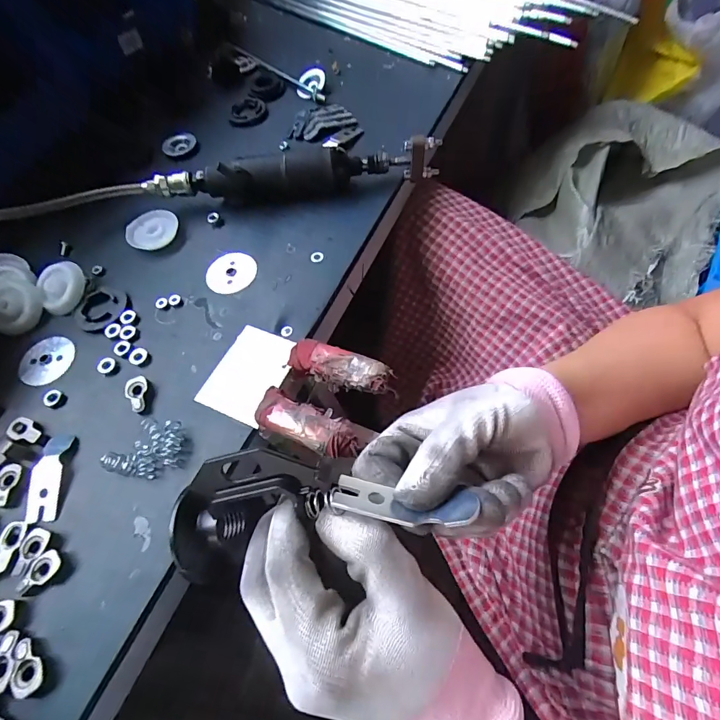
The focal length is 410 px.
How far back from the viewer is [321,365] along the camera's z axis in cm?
28.8

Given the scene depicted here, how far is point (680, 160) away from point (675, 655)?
2.074 feet

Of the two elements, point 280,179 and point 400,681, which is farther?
point 280,179

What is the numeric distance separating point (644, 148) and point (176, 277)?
0.654m

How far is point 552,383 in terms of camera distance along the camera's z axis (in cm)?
22.7

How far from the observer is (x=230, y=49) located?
562mm

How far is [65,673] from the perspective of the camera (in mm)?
239

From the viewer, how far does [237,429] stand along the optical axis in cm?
29.8

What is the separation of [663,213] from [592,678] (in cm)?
55.3

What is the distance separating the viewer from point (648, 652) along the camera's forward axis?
18.1 cm

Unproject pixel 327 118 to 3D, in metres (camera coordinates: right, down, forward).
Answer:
(-0.036, -0.276, 0.466)

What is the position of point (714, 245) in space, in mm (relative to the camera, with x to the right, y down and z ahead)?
(428, -138, 481)

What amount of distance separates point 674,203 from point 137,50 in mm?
735

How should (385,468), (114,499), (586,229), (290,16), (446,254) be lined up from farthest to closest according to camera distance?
(290,16) → (586,229) → (446,254) → (114,499) → (385,468)

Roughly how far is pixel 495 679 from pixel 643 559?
0.306ft

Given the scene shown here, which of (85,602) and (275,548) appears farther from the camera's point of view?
(85,602)

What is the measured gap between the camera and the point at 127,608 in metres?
0.255

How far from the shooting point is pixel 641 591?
196 mm

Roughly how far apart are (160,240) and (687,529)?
459 mm

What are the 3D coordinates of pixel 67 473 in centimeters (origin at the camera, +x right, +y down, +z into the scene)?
(-21.1, 8.2, 29.9)

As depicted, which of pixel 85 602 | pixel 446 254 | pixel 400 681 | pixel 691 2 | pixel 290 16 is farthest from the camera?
pixel 691 2

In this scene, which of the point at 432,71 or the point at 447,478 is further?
the point at 432,71

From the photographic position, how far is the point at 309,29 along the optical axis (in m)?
0.636
